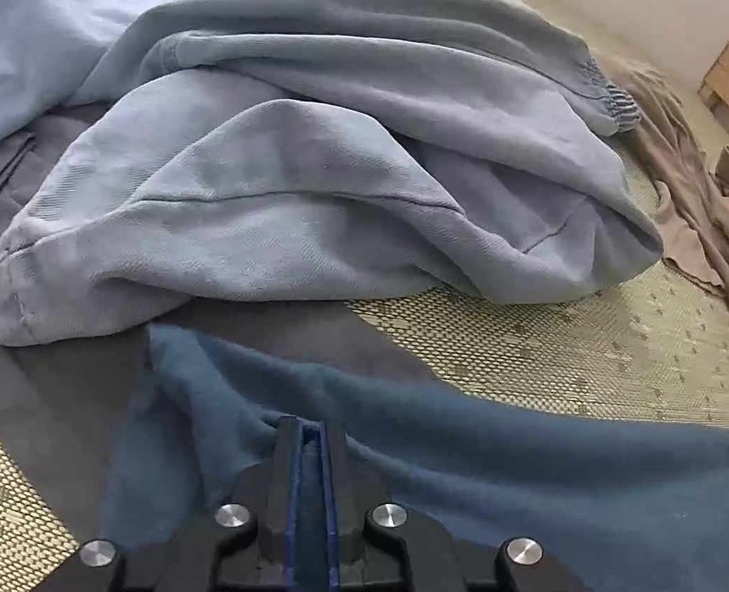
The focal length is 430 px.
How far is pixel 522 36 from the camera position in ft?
0.83

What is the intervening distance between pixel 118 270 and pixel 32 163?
0.367ft

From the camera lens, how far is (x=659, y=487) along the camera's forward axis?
145 mm

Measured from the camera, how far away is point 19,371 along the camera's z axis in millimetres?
110

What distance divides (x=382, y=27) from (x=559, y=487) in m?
0.23

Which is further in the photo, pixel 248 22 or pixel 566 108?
pixel 566 108

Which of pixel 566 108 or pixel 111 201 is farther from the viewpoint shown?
pixel 566 108

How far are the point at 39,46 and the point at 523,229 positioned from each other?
9.99 inches

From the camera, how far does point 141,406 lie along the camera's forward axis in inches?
4.66

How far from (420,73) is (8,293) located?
0.20 metres

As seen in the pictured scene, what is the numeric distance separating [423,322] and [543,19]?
0.881ft

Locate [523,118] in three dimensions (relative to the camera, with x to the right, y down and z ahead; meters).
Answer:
(0.081, -0.088, 0.193)

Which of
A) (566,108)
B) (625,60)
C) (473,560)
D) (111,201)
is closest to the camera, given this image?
(473,560)

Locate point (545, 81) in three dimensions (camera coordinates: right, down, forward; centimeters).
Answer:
(11.4, -13.0, 22.5)

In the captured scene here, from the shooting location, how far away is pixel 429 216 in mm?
152

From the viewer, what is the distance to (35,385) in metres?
0.11

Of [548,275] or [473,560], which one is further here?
[548,275]

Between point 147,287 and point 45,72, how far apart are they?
151 millimetres

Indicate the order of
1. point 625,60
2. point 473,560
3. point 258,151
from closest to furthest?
point 473,560 < point 258,151 < point 625,60

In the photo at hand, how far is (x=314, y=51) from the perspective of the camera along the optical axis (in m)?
0.18

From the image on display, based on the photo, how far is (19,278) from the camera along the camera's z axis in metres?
0.11

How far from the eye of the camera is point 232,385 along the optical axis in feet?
0.41

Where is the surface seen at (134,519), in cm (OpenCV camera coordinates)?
(-6.5, 6.5, 10.0)
